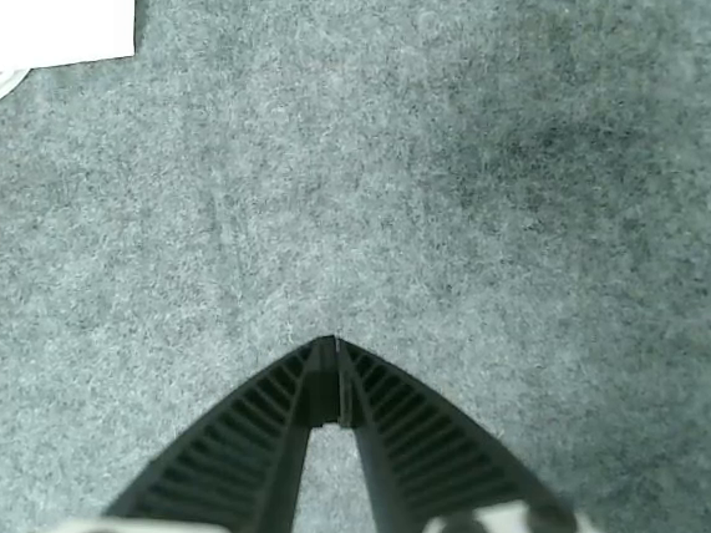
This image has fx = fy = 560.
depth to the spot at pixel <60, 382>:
25 cm
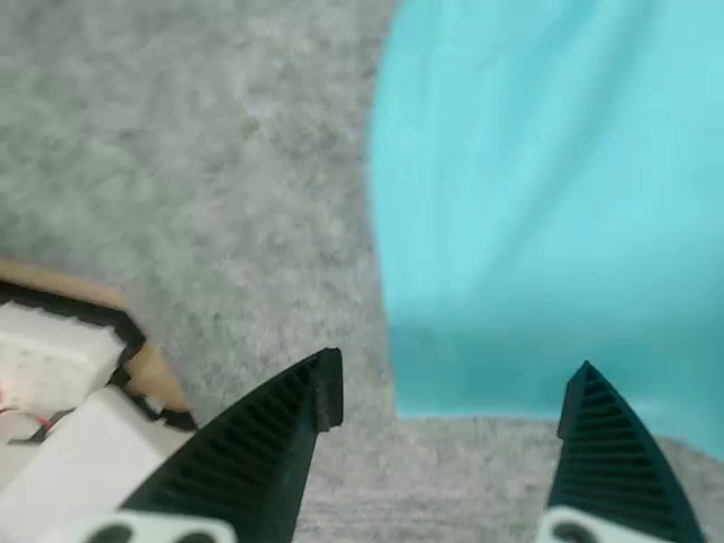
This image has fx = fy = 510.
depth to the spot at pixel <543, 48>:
10 cm
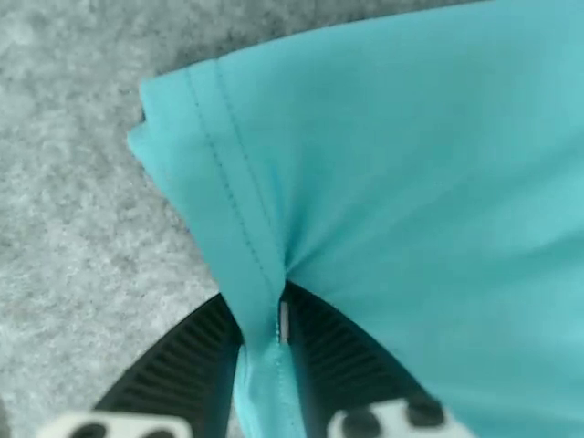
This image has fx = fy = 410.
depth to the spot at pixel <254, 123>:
10 cm
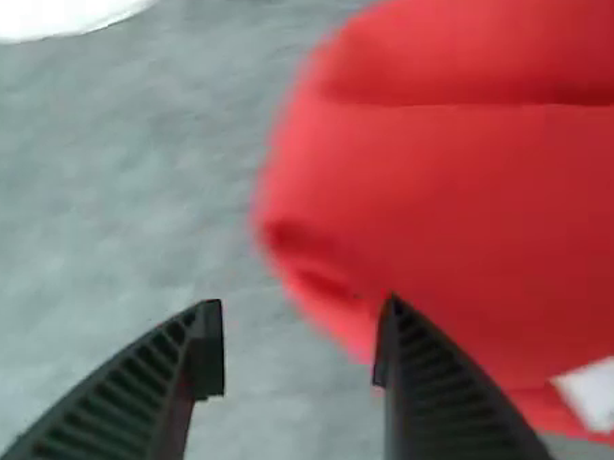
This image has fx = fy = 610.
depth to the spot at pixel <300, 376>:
22 cm
